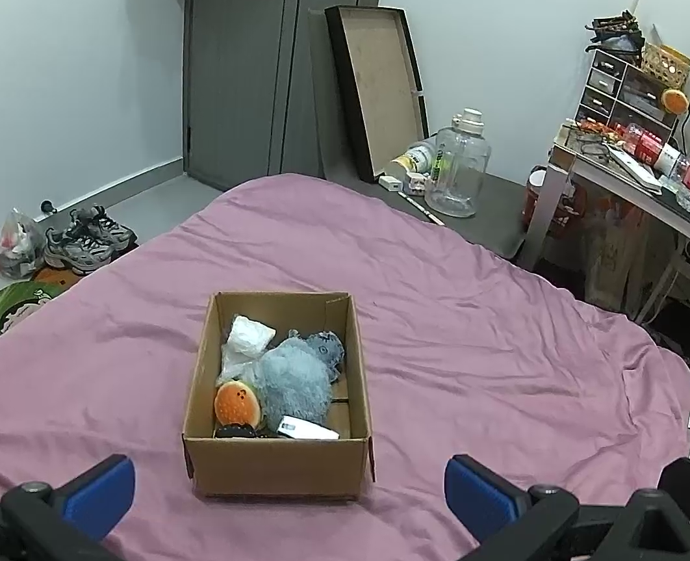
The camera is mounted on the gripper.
sensor-to-spot at <408, 513> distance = 39.8 cm
depth order the spot at <423, 86> vs the spot at <395, 246> - farther = The spot at <423, 86>
measured distance the spot at <408, 513> to the spot at <395, 246> = 46.6 cm
the spot at <190, 104> distance to camera = 173.1 cm
